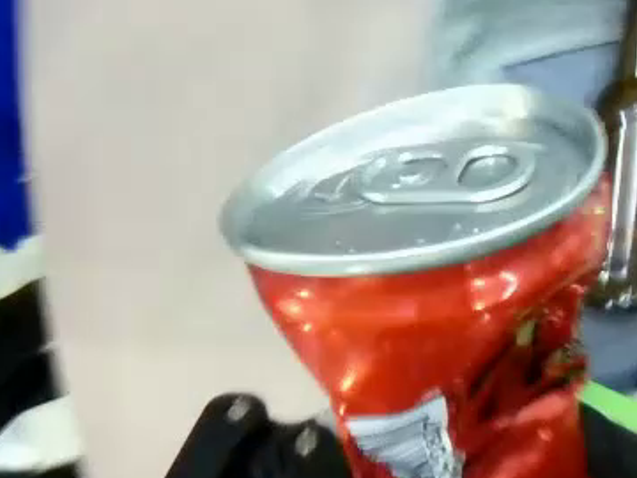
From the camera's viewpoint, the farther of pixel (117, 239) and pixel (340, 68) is pixel (117, 239).
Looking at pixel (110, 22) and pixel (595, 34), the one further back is pixel (110, 22).
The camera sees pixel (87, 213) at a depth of 18.6 in.
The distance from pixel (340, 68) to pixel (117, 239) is 8.1 in.
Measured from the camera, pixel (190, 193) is 17.4 in away.
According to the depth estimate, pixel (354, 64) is 15.7 in from the camera.
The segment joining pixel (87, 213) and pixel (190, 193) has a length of 3.7 in.
